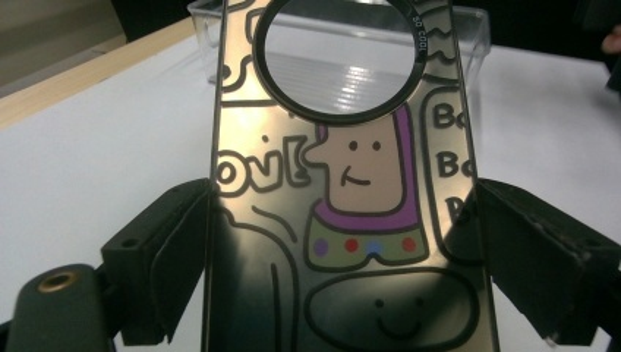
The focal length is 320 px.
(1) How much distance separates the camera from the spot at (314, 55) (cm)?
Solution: Looks like 27.0 cm.
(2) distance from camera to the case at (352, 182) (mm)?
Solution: The camera is 86 mm from the case at (352, 182).
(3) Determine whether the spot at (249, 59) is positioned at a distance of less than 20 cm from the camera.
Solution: yes
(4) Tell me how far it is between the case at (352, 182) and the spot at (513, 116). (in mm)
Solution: They're about 280 mm apart.
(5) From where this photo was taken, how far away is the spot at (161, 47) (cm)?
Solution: Approximately 45.4 cm.
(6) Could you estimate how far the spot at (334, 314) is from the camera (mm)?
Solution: Depth: 77 mm.
